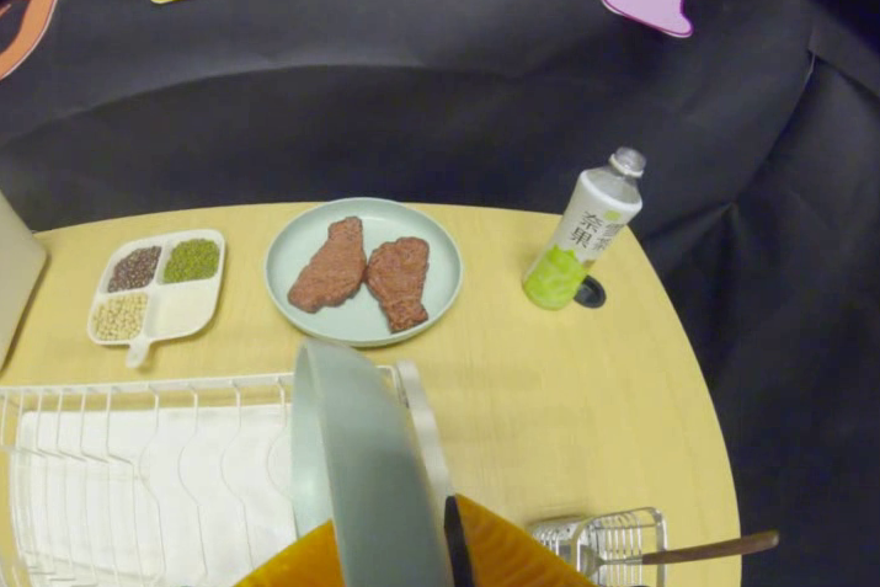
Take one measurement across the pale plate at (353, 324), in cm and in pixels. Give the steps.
Real size ≈ 21.8 cm
Edges: (265, 272), (460, 272)
Size in the image = 460 - 265 = 195 px
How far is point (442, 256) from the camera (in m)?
0.450
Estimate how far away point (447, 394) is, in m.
0.367
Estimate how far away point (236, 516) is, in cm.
26.7
